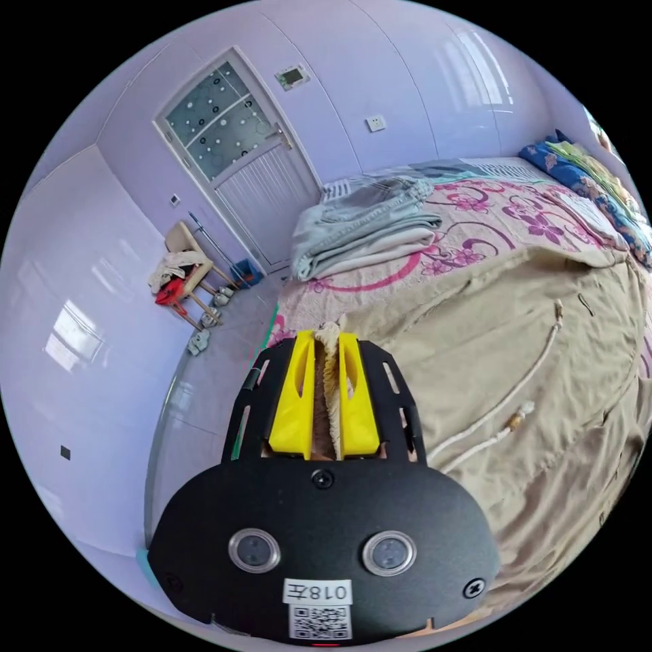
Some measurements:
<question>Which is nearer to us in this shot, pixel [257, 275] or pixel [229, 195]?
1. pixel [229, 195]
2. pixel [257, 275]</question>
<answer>1. pixel [229, 195]</answer>
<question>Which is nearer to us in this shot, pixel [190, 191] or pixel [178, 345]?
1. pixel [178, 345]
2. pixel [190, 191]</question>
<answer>2. pixel [190, 191]</answer>
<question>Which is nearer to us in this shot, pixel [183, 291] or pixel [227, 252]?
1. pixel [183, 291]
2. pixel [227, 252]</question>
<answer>1. pixel [183, 291]</answer>
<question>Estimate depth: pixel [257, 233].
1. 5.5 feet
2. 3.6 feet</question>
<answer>1. 5.5 feet</answer>
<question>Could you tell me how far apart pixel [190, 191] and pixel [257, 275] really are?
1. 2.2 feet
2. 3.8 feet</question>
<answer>2. 3.8 feet</answer>
